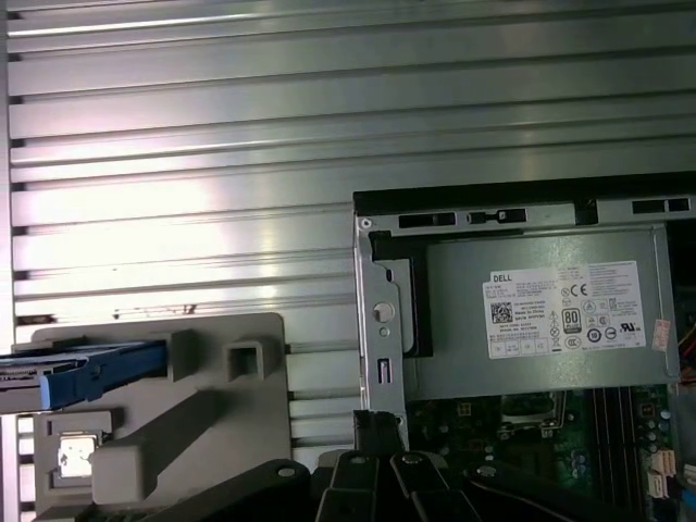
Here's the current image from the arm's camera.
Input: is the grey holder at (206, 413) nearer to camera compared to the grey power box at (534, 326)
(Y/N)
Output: N
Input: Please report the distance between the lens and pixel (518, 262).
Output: 211mm
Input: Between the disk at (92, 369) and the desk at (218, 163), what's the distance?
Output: 206mm
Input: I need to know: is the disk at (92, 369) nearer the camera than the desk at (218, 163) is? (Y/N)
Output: Y
